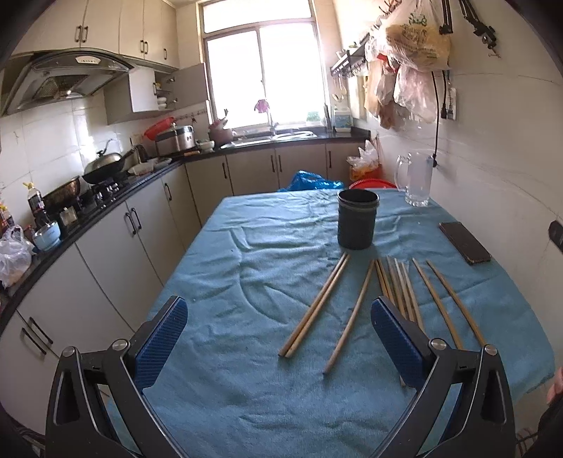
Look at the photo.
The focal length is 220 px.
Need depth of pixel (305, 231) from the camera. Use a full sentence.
The distance between the camera and pixel (305, 231) comes out to 49.8 cm.
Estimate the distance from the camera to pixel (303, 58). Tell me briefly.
The distance between the lens and pixel (303, 58) is 158.6 cm.
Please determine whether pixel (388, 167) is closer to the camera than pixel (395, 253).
No.
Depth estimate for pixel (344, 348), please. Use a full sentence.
The estimated depth of pixel (344, 348) from the camera is 23.8 cm.
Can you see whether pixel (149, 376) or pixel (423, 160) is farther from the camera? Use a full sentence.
Depth comparison of pixel (149, 376) and pixel (423, 160): the farther is pixel (423, 160).
